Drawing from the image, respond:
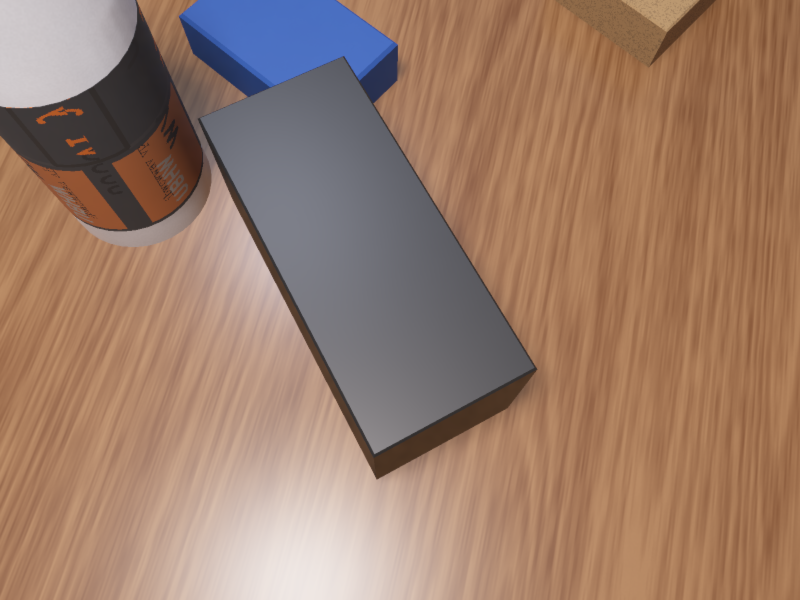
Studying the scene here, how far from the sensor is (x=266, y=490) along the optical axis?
0.266m

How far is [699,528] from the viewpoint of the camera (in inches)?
10.37

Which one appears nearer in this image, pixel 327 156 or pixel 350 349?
pixel 350 349

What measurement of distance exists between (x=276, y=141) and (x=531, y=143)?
0.123 m

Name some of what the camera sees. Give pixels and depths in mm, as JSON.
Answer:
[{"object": "block", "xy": [287, 42], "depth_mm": 301}]

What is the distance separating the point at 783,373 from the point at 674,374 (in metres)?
0.043

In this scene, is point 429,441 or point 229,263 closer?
point 429,441

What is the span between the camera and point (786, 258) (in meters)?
0.300

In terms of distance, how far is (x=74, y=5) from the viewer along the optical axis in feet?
0.626

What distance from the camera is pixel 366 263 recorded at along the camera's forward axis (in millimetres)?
231

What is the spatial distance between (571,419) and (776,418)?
79 millimetres

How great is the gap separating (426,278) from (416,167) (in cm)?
9.7

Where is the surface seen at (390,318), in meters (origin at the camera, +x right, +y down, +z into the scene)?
(-0.003, 0.006, 0.224)

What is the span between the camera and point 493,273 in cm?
29.6

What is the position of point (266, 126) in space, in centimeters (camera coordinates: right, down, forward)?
(-4.5, -5.9, 24.7)

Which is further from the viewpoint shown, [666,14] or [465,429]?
[666,14]

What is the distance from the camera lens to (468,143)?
317 mm

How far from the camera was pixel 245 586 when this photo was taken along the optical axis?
25.5 cm
